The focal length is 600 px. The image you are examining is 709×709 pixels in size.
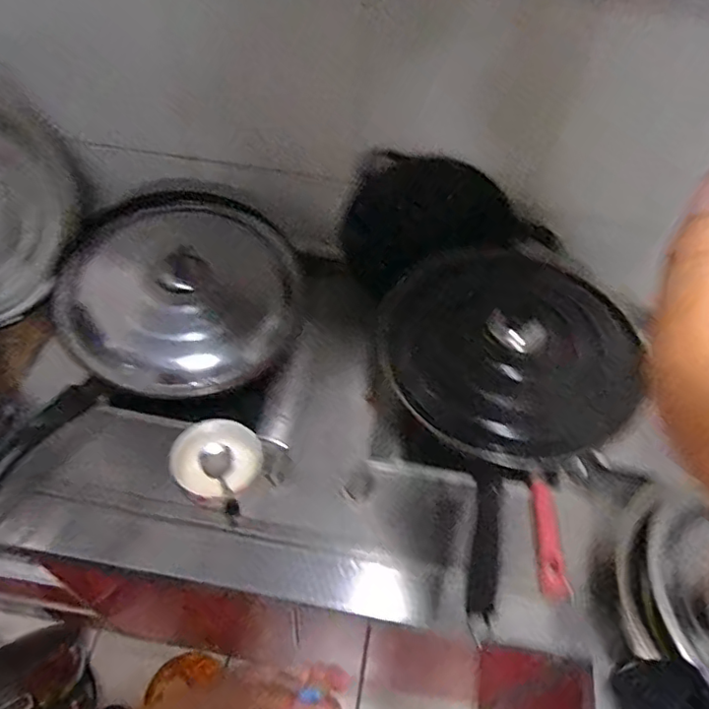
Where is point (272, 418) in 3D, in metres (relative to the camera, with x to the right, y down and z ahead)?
(-0.122, 0.096, 0.892)

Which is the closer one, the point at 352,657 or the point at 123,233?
the point at 123,233

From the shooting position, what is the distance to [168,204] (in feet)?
2.83

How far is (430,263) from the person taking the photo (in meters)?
0.83

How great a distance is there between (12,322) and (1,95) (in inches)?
13.76

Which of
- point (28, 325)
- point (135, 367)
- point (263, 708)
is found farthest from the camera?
point (28, 325)

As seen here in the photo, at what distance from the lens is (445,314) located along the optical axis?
2.748 ft

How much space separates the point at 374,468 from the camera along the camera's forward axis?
82.2cm

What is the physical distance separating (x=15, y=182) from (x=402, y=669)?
1.26m

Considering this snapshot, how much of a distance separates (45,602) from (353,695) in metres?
0.70

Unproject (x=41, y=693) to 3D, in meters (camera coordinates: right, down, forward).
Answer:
(-0.533, 0.578, 1.023)

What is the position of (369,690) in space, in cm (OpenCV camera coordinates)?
(3.5, 77.4, 138.1)

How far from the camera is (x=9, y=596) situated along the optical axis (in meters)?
1.13

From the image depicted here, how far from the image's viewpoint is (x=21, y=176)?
1.00 meters

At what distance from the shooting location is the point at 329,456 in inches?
32.56

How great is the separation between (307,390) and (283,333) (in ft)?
0.31

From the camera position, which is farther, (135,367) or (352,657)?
(352,657)

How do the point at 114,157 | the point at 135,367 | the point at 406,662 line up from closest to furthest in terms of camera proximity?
the point at 135,367
the point at 114,157
the point at 406,662

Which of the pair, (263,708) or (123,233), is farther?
(123,233)

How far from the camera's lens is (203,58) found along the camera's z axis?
2.849ft

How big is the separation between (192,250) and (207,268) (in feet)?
0.10

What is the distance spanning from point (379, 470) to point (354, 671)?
79.9cm

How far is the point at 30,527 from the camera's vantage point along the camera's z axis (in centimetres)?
92.5
